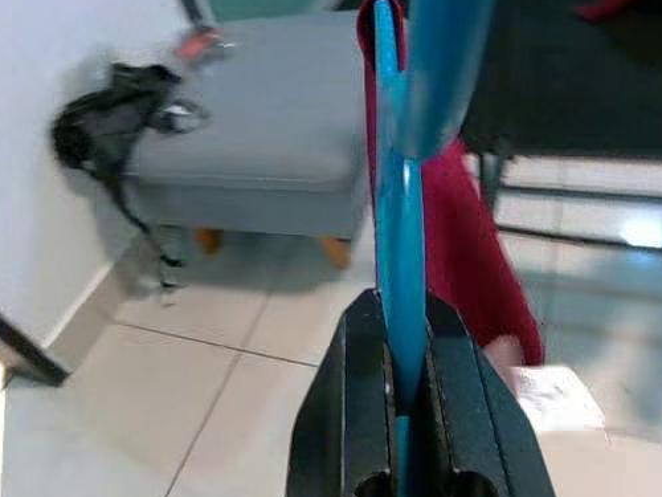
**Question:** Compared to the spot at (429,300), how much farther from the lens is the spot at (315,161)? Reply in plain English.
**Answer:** Just about 753 millimeters.

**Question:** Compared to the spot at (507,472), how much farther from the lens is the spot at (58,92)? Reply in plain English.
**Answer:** Just about 957 millimeters.

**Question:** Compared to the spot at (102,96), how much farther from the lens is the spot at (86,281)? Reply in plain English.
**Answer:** Just about 166 millimeters.

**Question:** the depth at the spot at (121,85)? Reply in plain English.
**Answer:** About 990 millimeters from the camera.

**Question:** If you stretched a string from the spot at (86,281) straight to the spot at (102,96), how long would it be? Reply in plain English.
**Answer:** 399 millimeters or so.

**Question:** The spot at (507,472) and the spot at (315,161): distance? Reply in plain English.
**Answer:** ~798 millimeters

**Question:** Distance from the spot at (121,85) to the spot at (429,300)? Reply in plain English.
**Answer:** approx 1036 millimeters

